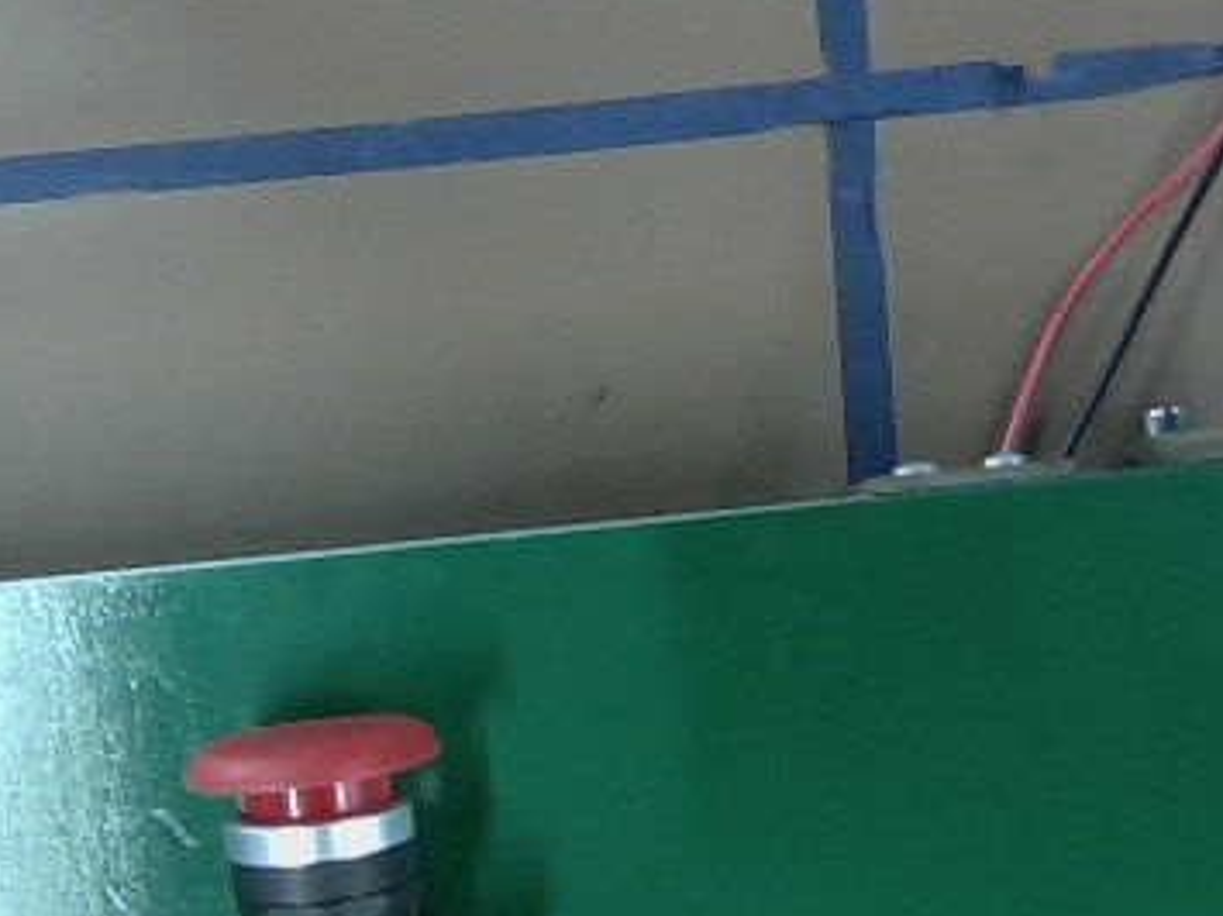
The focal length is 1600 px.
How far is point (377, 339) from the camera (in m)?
0.339
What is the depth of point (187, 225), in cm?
34.2
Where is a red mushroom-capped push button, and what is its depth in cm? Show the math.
Position in the image: (304, 769)
Edge pixels: (191, 786), (434, 756)
Apparent size = √((434 - 191)² + (786 - 756)²) = 245 px
True size ≈ 3.9 cm
Depth = focal length × true size / apparent size = 1600 × 3.9 / 245 = 25.5 cm
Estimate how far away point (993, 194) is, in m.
0.329
